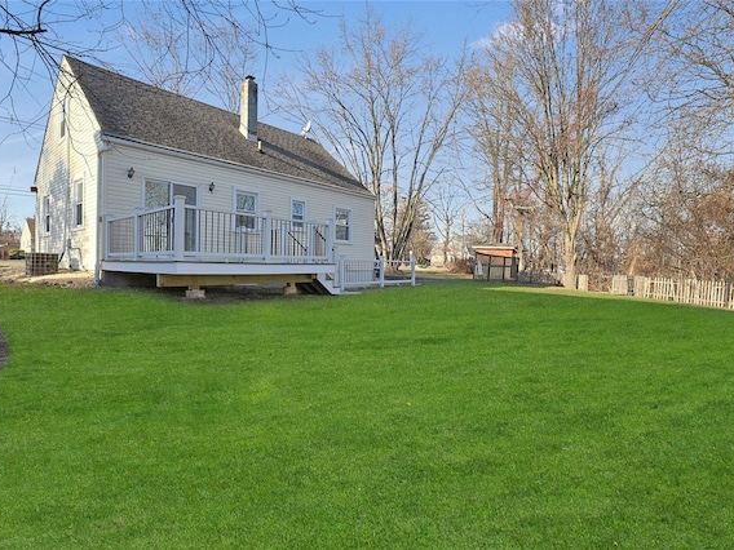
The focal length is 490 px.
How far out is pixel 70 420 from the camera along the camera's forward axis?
11.9 feet

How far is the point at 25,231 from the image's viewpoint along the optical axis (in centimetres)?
4490

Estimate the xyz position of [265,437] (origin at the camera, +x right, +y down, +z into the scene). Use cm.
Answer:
(-70, 112, 333)

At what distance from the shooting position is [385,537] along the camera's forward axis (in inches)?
86.8

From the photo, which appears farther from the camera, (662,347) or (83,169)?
(83,169)

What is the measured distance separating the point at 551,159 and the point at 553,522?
69.5 ft

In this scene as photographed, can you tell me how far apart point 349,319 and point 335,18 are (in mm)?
5379

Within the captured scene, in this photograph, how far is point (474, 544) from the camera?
2156 millimetres

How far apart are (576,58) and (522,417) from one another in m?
21.0

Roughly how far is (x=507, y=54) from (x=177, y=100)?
14.4 metres

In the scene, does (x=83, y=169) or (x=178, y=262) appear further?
(x=83, y=169)

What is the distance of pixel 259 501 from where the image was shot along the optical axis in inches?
98.9

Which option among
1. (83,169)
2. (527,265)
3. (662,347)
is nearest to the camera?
(662,347)

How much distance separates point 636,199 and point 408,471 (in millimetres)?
23952

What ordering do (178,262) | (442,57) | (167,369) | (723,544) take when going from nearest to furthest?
(723,544)
(167,369)
(178,262)
(442,57)

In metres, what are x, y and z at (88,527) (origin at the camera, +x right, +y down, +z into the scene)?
(-1.35, 1.22, 2.31)

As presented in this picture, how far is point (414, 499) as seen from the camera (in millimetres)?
2536

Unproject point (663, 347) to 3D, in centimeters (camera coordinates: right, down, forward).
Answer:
(360, 89, 601)

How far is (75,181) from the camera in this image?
12.5 metres

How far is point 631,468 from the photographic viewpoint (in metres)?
2.87

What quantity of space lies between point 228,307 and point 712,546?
8115 millimetres

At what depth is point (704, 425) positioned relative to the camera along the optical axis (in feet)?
11.6

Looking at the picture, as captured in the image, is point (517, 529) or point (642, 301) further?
point (642, 301)
